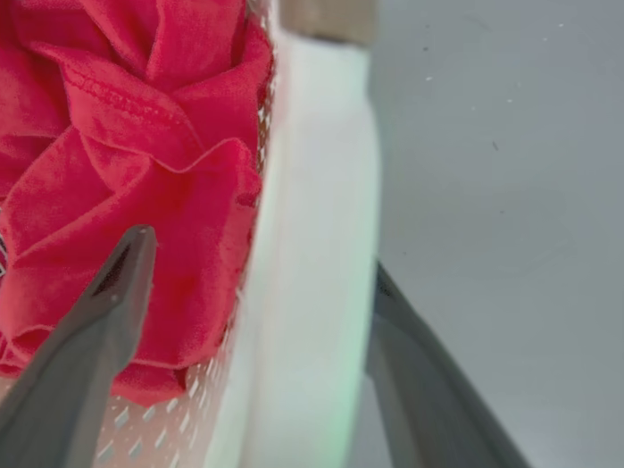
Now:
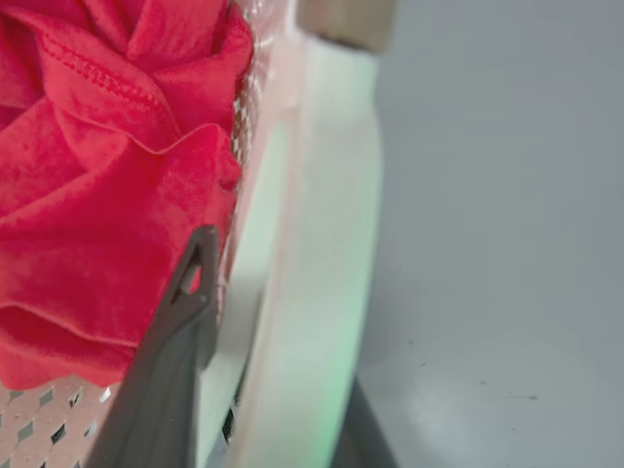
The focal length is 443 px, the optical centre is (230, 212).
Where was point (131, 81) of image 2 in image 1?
moved
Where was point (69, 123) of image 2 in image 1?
moved
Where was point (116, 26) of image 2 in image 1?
moved
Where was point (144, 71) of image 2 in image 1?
moved
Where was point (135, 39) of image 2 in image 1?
moved
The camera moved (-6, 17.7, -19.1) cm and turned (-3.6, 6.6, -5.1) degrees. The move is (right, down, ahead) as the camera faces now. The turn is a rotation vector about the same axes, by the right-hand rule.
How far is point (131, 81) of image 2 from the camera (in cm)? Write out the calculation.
In image 1: it moved, so can't triangulate
Estimated depth ≈ 13.4 cm
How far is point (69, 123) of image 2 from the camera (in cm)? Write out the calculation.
In image 1: it moved, so can't triangulate
Estimated depth ≈ 13.7 cm
